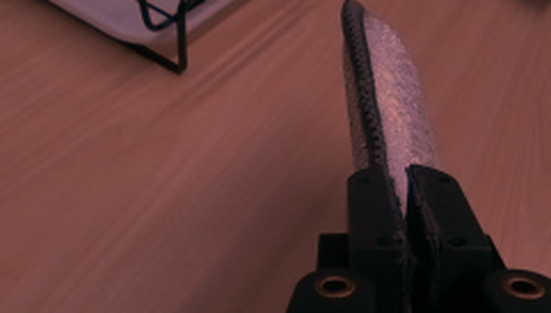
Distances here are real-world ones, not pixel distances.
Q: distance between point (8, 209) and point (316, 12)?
~7.9 inches
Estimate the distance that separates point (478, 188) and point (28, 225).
~7.7 inches
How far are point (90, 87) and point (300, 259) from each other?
~5.0 inches
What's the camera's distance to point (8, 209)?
~7.9 inches
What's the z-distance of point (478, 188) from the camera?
~9.3 inches
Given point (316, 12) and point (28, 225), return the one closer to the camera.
point (28, 225)
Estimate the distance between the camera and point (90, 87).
~9.7 inches
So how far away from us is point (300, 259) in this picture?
~7.9 inches
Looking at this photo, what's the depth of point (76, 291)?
~7.2 inches
